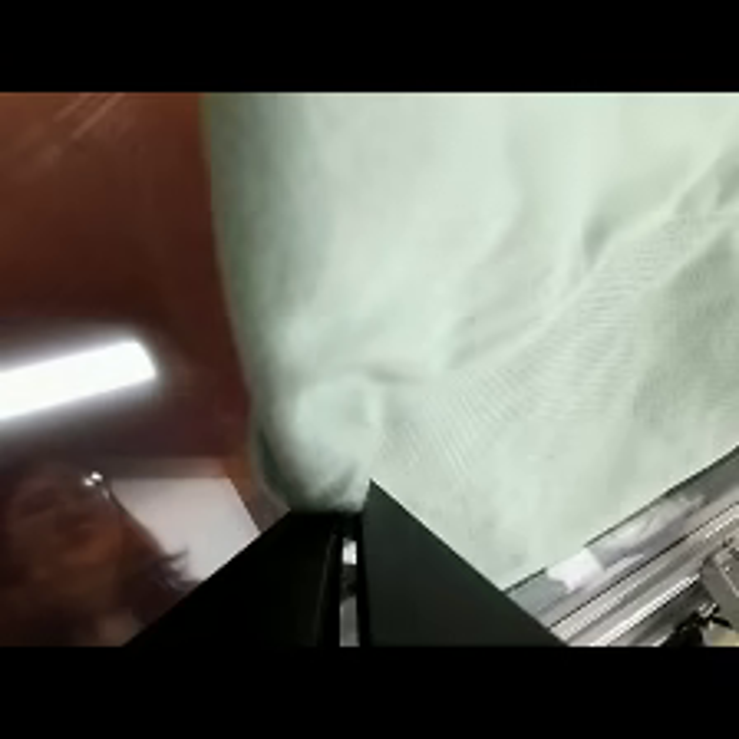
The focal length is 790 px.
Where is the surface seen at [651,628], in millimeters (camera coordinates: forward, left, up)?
(604, -234, -188)

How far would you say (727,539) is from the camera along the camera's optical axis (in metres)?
0.50

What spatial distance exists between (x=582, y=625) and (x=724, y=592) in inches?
3.99

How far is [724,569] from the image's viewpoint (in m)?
0.48

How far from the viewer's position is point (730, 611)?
1.519 ft

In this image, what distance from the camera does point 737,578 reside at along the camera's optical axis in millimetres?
475

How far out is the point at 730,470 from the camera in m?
0.45

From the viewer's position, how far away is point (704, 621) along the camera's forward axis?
2.109ft

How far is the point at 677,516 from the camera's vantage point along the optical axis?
44.7 centimetres

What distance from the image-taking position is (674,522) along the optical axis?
17.85 inches

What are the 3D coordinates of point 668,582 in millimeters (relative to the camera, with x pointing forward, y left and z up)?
(473, -193, -120)

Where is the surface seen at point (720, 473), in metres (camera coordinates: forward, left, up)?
(0.446, -0.212, -0.051)

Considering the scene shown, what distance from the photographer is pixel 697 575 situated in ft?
1.59

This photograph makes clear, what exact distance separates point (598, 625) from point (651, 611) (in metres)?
0.04
